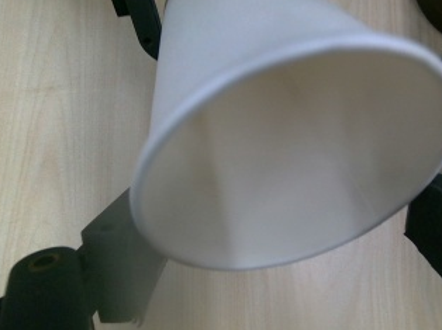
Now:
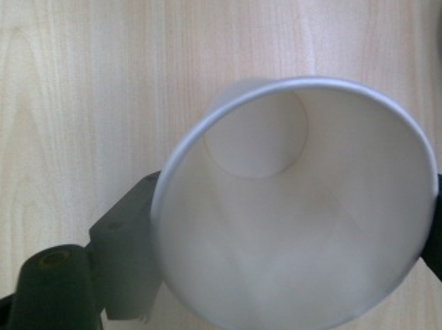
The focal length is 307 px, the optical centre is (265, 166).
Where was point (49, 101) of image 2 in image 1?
[73, 152]
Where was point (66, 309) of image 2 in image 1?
on the gripper
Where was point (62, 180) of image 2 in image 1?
[77, 224]
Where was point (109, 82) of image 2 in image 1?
[128, 138]
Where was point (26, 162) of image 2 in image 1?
[46, 206]
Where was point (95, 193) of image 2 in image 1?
hidden
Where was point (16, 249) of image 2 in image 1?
hidden
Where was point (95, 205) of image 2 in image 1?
hidden
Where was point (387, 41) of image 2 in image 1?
hidden
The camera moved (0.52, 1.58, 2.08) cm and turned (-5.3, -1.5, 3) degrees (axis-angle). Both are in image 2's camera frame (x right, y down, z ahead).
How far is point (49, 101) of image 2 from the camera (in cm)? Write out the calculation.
Same point in image 1: (73, 152)
Lens distortion: small
Corrected for the turn = (73, 152) rotated by (5.3, 1.5, -3) degrees = (82, 134)
Parallax in x = 82 − 49 = 33 px
Pixels from centre = 82 − 265 = -183 px
Depth = (focal length × move right − pixels from centre × move ahead) / parallax = (307 × 0.52 − (-183) × 2.08) / 33 = (159.64 − (-380.64)) / 33 = 540.28 / 33 = 16.4 cm
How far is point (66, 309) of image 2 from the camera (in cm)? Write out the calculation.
Same point in image 1: it moves with the camera, so can't triangulate
Depth ≈ 4.9 cm
